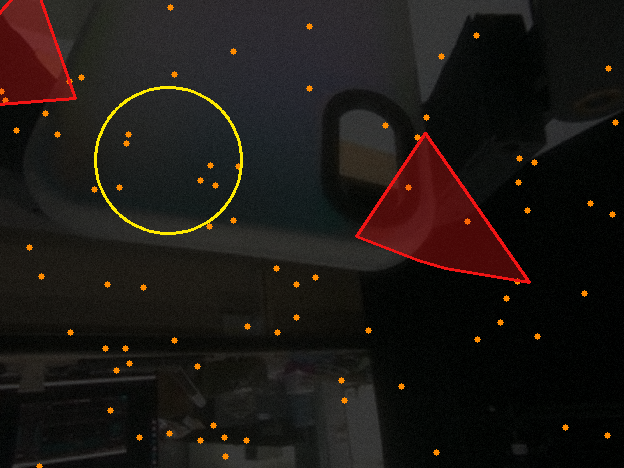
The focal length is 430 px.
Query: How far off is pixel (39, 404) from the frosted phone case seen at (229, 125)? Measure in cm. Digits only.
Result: 181.0
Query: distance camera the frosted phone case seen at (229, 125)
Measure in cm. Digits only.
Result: 7.6
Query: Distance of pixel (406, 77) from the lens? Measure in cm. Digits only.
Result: 8.8
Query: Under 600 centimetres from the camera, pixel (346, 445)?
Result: Yes.
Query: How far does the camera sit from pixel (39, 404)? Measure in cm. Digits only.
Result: 147.2
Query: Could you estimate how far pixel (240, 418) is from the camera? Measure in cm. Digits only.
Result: 193.3
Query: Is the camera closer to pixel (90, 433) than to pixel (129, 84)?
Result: No.
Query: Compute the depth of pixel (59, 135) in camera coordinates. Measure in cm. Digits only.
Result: 6.9
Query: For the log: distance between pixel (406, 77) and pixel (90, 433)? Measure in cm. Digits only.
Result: 182.1
